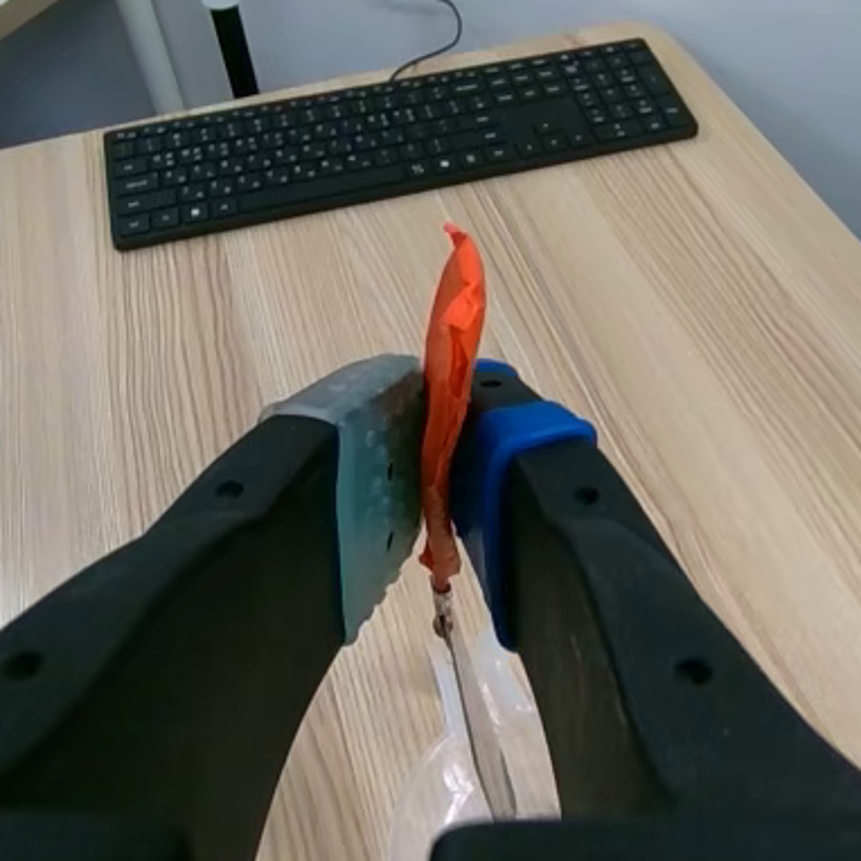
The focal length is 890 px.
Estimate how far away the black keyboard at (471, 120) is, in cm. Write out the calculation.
Real span ≈ 41.6 cm
Opposite edges: (108, 192), (670, 81)
Span in pixels = √((670 − 108)² + (192 − 81)²) = 573 px
Depth = focal length × real span / span in pixels = 890 × 41.6 / 573 = 64.6 cm
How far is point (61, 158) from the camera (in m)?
0.641
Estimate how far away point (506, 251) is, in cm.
58.4
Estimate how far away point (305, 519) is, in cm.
9.3
